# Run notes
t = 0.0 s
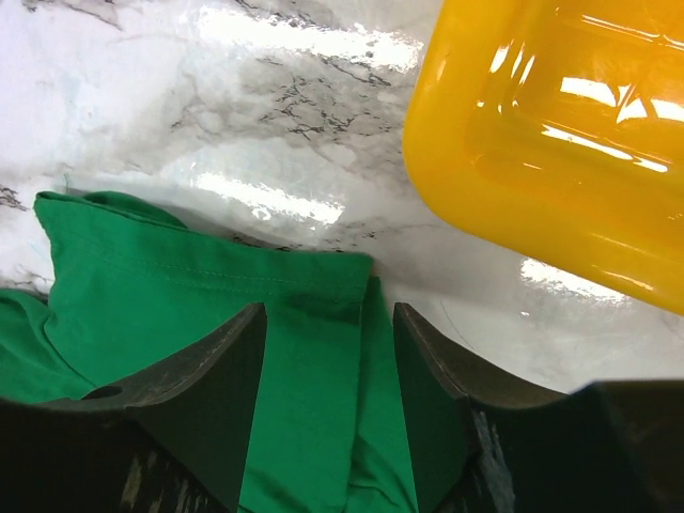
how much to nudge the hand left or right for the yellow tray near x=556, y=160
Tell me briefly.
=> 69 mm right, roughly.
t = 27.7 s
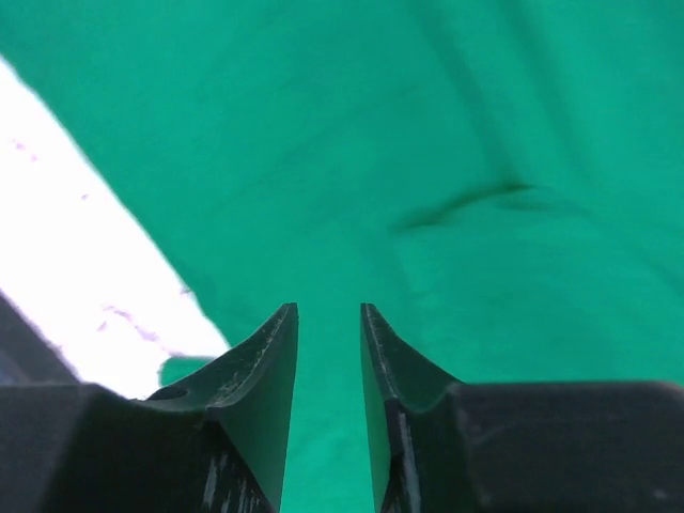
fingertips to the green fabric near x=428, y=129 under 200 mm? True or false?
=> true
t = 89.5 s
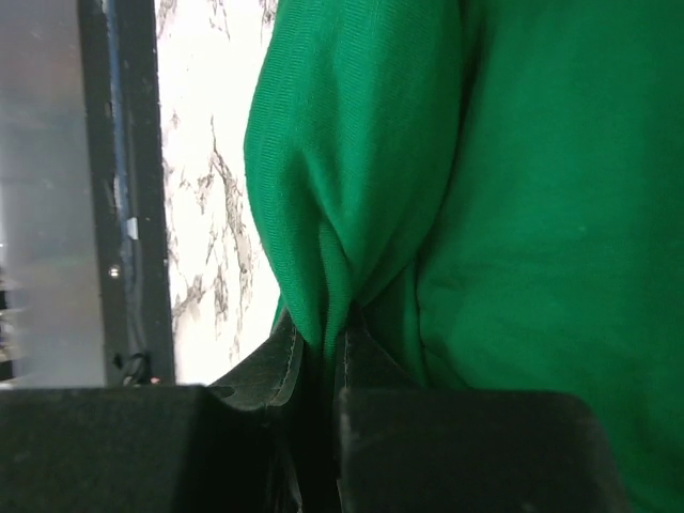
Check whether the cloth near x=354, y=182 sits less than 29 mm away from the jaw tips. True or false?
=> false
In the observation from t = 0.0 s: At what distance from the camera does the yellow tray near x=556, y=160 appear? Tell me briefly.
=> Maybe 124 mm.
